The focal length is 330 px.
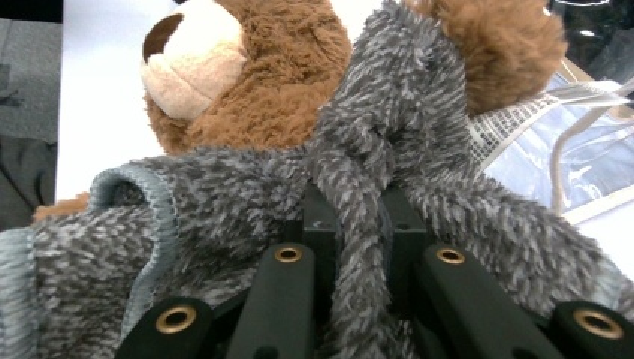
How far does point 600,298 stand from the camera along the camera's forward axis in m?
0.08

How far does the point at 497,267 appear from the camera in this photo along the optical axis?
0.08 m

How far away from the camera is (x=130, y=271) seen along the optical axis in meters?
0.08

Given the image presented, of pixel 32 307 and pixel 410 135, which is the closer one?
pixel 32 307

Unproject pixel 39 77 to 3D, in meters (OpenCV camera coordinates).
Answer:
(-0.995, -0.368, 1.159)

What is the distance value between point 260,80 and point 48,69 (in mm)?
1449

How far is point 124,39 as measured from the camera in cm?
30.5

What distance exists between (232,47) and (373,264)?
0.13m

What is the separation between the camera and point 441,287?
61 millimetres

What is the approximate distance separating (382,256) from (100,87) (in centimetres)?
28.5

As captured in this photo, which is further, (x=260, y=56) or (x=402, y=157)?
(x=260, y=56)

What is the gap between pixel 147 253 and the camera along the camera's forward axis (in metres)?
0.08

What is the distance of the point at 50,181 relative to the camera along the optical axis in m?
0.33

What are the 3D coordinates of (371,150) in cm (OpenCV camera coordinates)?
(1.6, -0.8, 9.3)

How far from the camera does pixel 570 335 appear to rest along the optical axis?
0.05 meters

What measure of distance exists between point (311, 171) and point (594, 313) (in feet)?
0.22

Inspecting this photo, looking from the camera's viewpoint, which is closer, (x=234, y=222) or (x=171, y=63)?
(x=234, y=222)
